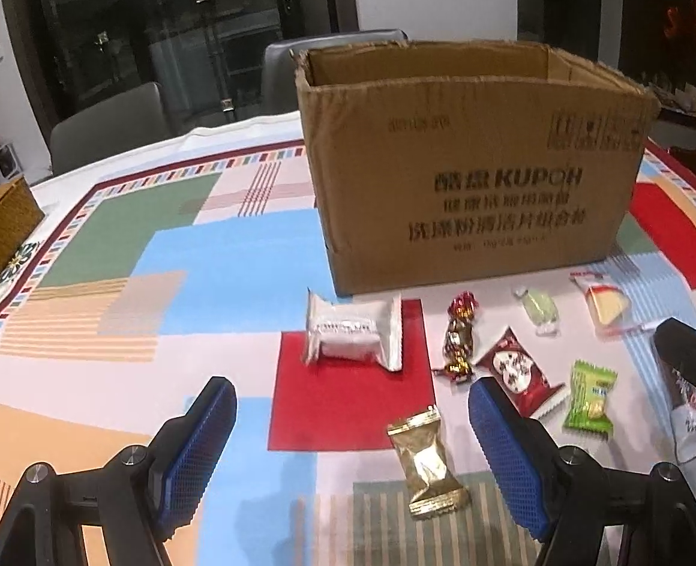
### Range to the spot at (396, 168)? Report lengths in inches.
7.5

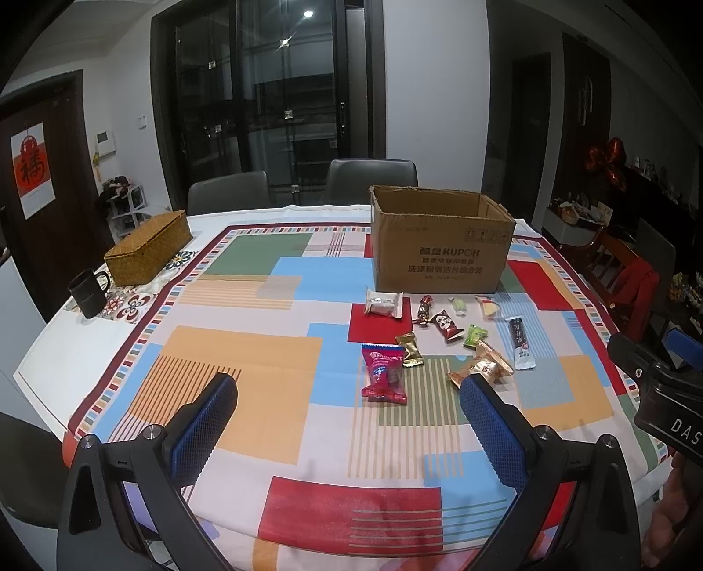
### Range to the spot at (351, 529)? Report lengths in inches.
7.3

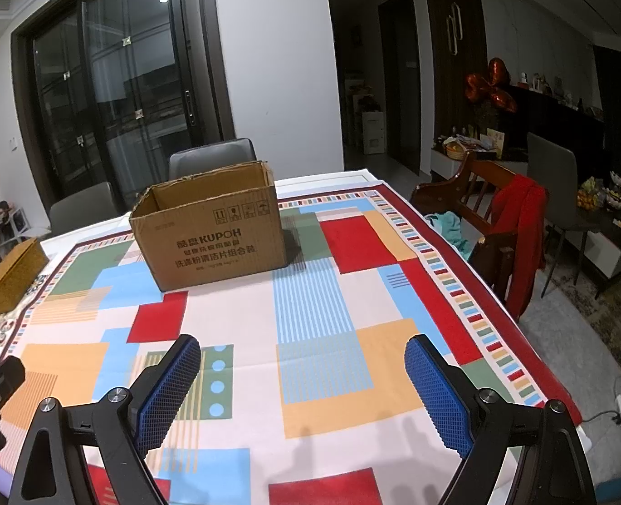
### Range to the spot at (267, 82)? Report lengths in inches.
49.5

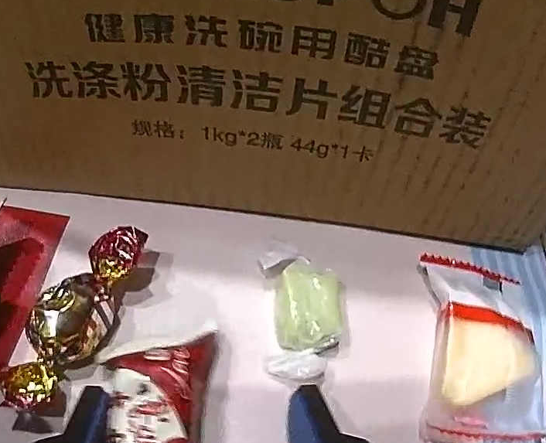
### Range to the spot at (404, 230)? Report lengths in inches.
6.5

